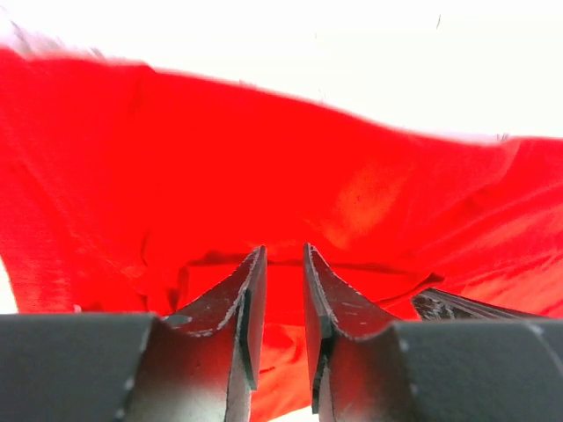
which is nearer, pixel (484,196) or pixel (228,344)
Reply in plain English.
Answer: Between pixel (484,196) and pixel (228,344), the lens is nearest to pixel (228,344).
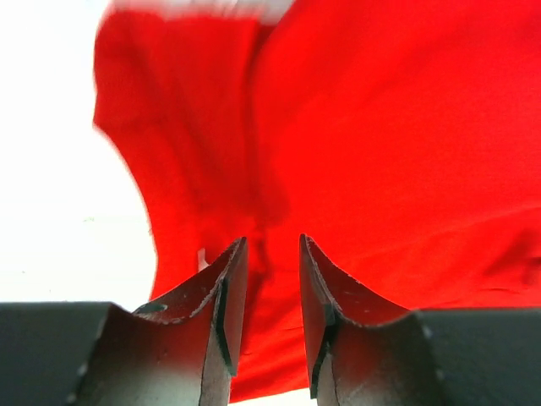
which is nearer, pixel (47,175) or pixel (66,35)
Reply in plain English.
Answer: Between pixel (47,175) and pixel (66,35), the lens is nearest to pixel (66,35).
